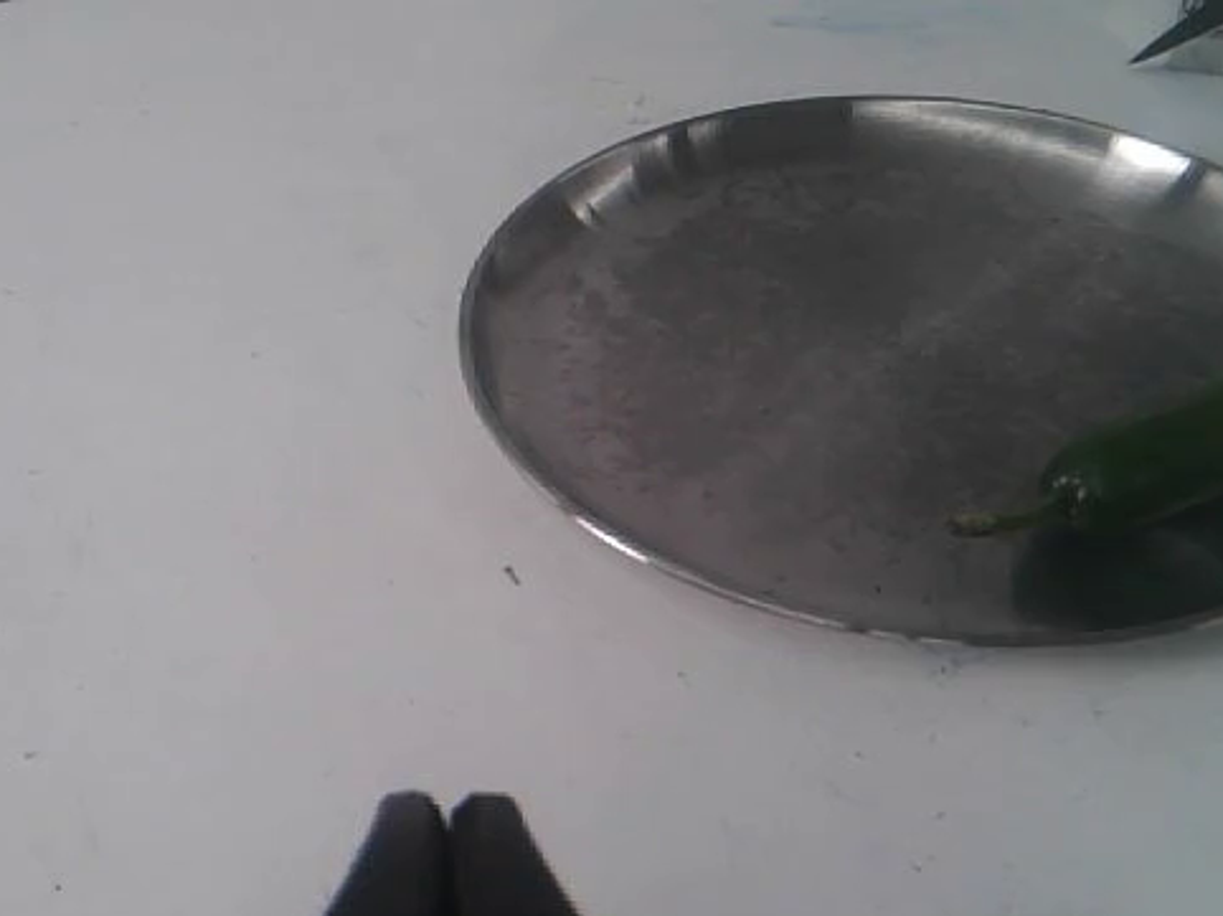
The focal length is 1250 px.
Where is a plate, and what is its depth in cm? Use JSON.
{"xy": [780, 336], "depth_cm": 36.7}
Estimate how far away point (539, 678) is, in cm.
28.0
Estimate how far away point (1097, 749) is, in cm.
25.5
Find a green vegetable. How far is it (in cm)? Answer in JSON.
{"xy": [1135, 470], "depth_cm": 29.4}
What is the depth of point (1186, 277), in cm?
37.1
